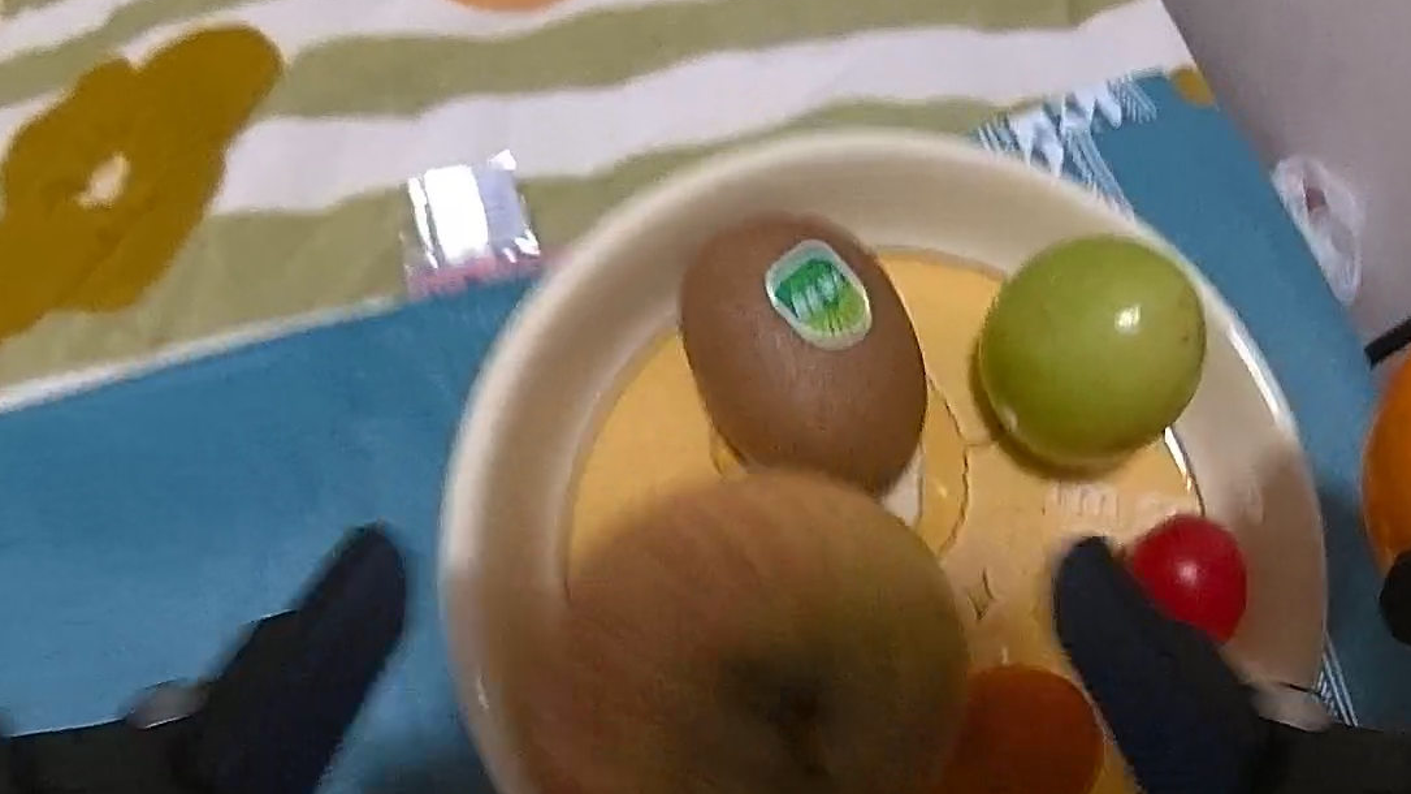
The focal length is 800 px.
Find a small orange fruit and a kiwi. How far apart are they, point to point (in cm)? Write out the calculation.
Small orange fruit: at (1020, 750), depth ≈ 12.4 cm
Kiwi: at (803, 348), depth ≈ 15.4 cm
Offset in the image plane ≈ 8.3 cm
Depth offset = 15.4 − 12.4 = 3.0 cm
Total distance = √(offset in the image plane² + depth offset²) = √(8.3² + 3.0²) = 8.8 cm
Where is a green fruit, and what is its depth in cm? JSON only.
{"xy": [1089, 348], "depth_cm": 15.4}
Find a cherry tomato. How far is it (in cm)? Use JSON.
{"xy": [1189, 577], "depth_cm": 15.0}
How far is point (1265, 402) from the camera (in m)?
0.170
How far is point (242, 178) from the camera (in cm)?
41.1
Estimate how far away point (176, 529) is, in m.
0.161
